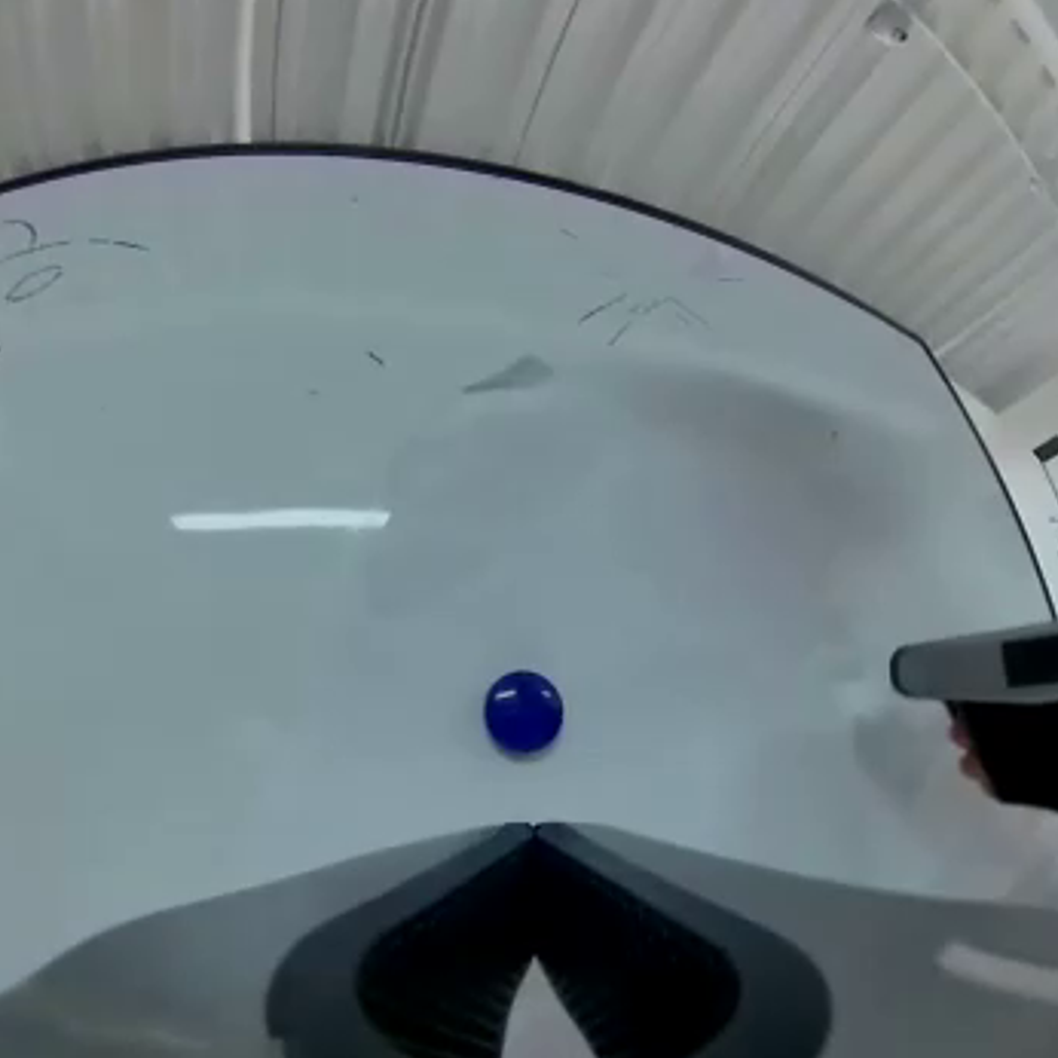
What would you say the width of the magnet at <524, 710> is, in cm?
2.7cm
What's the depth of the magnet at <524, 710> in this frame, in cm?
16.0cm
